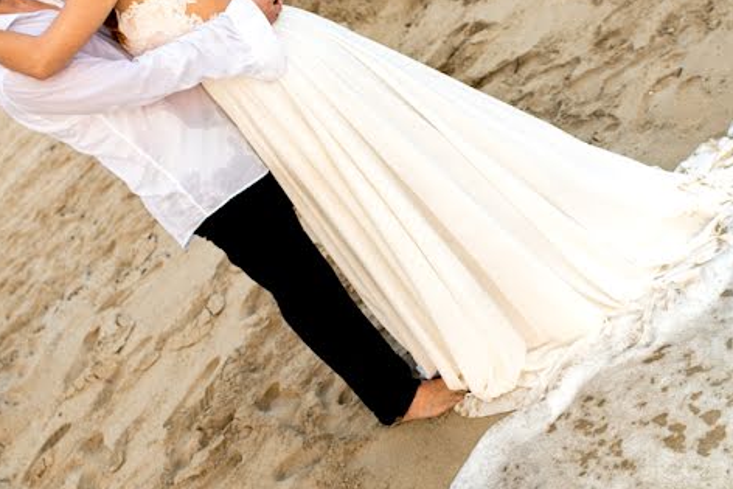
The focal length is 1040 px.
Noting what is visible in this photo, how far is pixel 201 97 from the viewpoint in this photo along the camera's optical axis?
2.97 metres

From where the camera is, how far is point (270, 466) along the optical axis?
12.1 feet

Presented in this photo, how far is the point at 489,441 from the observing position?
3.16 metres

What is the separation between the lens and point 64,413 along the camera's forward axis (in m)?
4.77

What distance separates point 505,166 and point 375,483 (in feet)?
3.61

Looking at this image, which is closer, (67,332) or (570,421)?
(570,421)

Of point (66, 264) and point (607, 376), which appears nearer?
point (607, 376)

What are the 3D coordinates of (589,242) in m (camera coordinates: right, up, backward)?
(0.67, 0.00, -3.12)

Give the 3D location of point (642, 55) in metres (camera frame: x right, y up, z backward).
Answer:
(1.19, 0.82, -4.47)

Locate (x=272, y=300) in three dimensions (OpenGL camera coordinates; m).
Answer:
(-0.39, -0.24, -4.42)

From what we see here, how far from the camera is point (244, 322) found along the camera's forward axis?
4.48 m

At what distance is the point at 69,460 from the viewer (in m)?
4.46

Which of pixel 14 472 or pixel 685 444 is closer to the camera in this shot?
pixel 685 444

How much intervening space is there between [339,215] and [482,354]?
601mm

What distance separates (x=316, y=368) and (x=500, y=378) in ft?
3.32

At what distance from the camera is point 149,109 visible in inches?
115

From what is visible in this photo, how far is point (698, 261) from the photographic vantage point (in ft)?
10.5

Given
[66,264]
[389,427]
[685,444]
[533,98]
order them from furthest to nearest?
[66,264] → [533,98] → [389,427] → [685,444]

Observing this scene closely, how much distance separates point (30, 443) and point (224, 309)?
42.5 inches

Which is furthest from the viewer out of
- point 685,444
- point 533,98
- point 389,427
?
point 533,98

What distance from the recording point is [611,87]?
14.4 feet

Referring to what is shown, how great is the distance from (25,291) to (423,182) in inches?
151

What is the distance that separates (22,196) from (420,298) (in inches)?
201
